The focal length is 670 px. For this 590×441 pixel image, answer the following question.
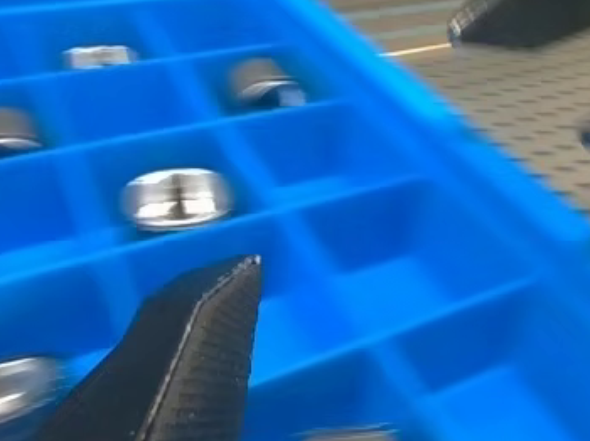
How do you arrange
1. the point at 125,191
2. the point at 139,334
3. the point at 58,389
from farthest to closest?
the point at 125,191 > the point at 58,389 > the point at 139,334

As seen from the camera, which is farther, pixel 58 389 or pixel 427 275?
pixel 427 275

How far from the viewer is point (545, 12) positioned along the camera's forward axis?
0.18m

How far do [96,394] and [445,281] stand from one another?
154 mm

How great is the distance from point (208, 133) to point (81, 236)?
0.182 feet

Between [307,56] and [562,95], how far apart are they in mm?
166

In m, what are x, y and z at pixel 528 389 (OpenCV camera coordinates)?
(0.066, 0.048, 0.181)

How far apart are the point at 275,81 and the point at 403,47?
0.15 m

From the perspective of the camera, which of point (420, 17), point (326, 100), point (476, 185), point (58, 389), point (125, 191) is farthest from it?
point (420, 17)

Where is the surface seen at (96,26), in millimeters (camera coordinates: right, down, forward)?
(-87, -87, 310)

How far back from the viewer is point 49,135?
0.846 ft

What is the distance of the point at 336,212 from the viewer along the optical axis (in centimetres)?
20.9

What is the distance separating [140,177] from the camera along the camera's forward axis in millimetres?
226

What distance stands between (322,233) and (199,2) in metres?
0.17

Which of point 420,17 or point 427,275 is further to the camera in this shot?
point 420,17

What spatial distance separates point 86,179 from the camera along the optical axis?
228mm

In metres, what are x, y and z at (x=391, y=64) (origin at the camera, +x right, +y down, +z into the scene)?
(0.037, -0.058, 0.244)

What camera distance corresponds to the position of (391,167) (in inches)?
8.92

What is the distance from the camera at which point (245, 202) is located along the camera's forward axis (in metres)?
0.22

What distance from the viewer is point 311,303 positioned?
0.19 metres

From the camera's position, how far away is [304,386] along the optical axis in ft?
0.52

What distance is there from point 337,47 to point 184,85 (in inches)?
2.50
